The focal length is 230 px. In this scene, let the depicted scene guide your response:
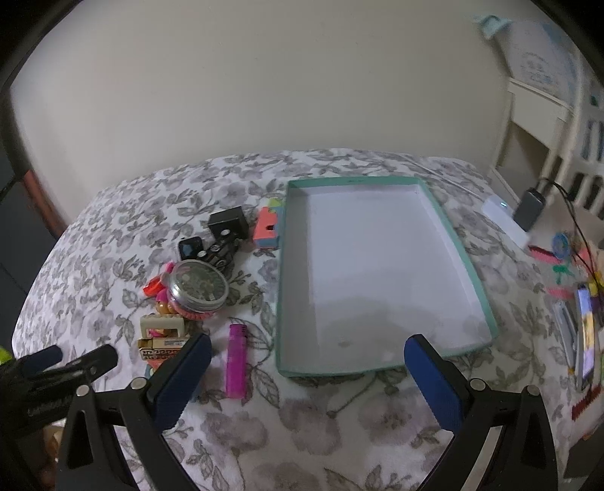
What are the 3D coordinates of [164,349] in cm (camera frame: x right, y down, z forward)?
(-14.4, 8.4, 19.4)

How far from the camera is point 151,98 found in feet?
1.366

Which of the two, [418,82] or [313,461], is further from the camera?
[418,82]

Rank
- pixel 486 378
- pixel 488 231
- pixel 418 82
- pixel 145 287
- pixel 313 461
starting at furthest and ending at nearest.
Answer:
pixel 418 82, pixel 488 231, pixel 145 287, pixel 486 378, pixel 313 461

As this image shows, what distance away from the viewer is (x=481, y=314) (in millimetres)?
209

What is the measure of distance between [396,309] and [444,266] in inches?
3.93

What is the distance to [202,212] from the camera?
39.3 cm

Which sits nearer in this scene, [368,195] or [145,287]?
[145,287]

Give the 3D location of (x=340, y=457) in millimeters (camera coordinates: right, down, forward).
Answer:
(31, 172, 155)

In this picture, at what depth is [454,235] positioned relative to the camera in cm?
26.7

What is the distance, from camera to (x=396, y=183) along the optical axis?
1.193 feet

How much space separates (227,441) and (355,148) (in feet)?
1.977

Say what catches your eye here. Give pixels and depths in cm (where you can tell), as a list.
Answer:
- black toy train [222, 233]: 29.7 cm
- shallow teal-rimmed tray [467, 264]: 24.0 cm
- coral-and-blue block [267, 226]: 31.9 cm
- round clear-lidded tin [198, 282]
- purple lighter [237, 363]: 21.2 cm
- lit screen [584, 332]

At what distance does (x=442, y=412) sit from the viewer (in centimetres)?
6.2

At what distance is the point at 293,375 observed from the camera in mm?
195

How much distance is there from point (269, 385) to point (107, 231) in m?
0.537

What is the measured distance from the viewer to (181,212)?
1.322 ft

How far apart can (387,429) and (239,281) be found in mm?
240
